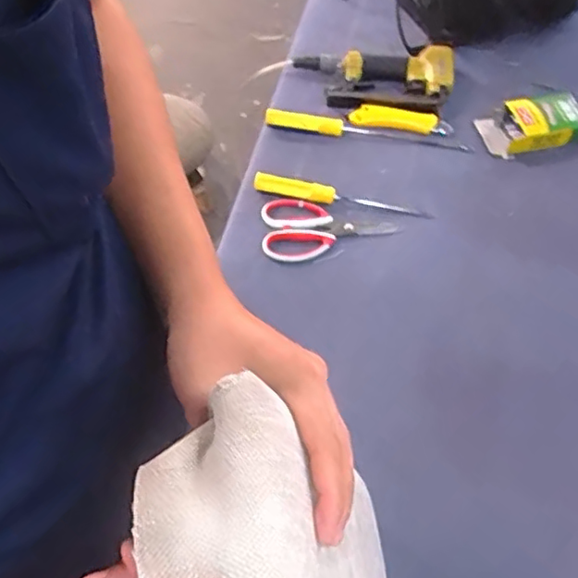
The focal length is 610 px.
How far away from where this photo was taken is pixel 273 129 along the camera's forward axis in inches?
37.31

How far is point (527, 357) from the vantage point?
788mm

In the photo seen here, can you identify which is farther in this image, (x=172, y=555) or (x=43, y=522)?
(x=43, y=522)

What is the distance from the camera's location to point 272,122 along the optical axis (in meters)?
0.957

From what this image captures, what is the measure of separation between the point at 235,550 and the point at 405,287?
613mm

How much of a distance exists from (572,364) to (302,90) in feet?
1.958

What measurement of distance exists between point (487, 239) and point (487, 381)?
20.5cm

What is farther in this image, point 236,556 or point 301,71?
point 301,71

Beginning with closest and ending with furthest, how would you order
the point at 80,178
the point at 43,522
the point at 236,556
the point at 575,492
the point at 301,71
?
the point at 236,556 → the point at 80,178 → the point at 43,522 → the point at 575,492 → the point at 301,71

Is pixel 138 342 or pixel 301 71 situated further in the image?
pixel 301 71

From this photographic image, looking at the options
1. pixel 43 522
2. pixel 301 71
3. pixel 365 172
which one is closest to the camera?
pixel 43 522

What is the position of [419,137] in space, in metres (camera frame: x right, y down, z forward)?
(0.204, -0.237, 0.950)

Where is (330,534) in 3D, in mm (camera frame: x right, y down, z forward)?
(24, 142, 355)

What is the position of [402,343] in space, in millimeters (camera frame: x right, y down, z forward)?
(152, 73, 818)

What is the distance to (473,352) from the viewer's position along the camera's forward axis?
0.806 metres

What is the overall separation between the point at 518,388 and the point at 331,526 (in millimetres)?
492

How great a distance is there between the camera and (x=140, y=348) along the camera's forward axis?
1.278 feet

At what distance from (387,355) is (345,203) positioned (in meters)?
0.227

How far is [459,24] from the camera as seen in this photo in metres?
1.075

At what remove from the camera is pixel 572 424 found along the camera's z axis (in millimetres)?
735

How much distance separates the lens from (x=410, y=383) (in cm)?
79.6

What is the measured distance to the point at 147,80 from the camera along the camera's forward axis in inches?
17.45

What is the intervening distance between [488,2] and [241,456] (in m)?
1.012
